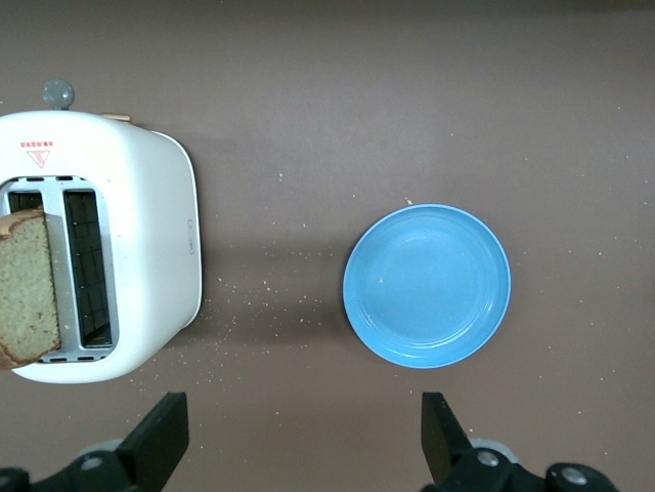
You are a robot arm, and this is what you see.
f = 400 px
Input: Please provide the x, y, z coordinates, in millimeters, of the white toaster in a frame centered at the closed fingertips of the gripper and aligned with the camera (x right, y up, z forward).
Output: [-156, 113, 138]
